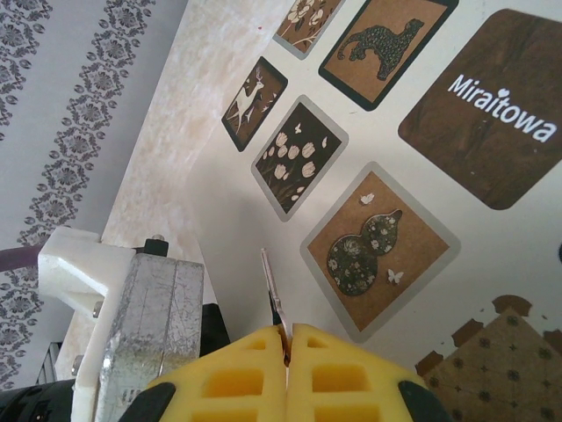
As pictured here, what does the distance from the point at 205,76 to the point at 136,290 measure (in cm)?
39.2

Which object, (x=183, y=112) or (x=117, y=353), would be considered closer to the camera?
(x=117, y=353)

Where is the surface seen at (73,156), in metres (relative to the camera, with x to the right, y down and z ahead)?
(-0.363, -0.102, 0.597)

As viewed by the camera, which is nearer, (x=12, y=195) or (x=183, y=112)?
(x=183, y=112)

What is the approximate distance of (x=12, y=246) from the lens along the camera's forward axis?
1.872 ft

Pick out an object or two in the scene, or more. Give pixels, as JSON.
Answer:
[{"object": "white box", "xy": [492, 255]}, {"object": "thin key", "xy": [273, 286]}]

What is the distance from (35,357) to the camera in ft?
2.052

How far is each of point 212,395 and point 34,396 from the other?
0.138 metres

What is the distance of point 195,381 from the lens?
0.065 m

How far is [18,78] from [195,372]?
0.654 m

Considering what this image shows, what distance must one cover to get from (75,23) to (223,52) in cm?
32.3

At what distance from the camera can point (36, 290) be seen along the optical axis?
604mm

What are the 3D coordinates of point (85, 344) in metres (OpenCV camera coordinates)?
(-0.284, 0.188, 0.497)

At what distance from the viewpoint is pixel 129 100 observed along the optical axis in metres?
0.632

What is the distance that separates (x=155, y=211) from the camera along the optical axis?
44.0 cm

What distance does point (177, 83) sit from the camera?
0.514m

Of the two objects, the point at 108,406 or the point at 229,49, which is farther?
the point at 229,49

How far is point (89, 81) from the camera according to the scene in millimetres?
589
